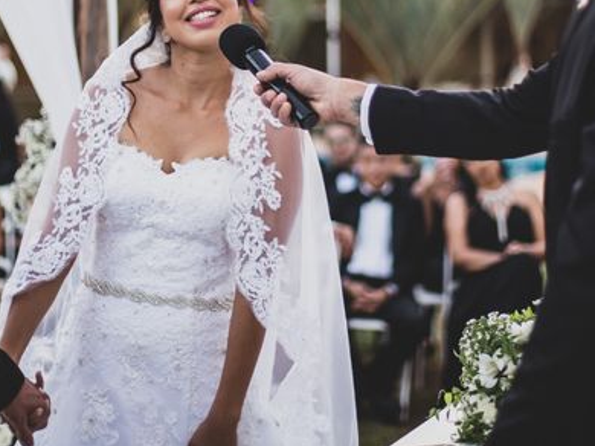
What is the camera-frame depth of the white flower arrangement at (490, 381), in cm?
313.3
